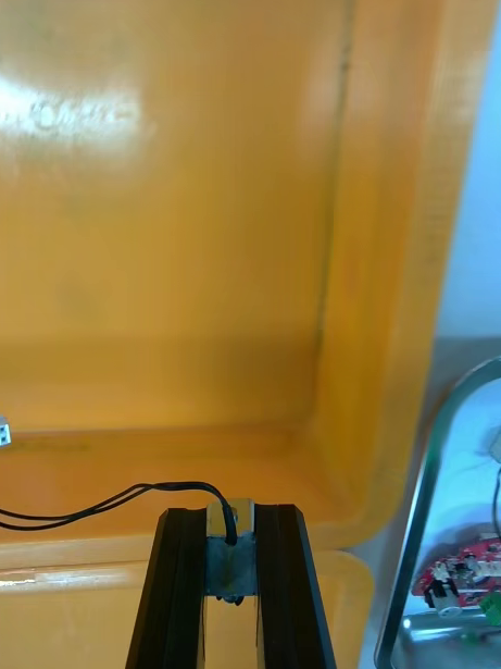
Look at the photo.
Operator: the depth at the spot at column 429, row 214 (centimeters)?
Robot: 13.4 cm.
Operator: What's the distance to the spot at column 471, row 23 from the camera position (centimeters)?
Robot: 11.6 cm.
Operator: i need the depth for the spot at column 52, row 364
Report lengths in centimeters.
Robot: 20.9 cm.
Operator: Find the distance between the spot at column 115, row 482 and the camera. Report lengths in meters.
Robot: 0.201 m.
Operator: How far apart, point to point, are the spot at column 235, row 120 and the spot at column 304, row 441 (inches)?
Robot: 6.3 in.
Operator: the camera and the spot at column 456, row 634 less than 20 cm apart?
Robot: No.
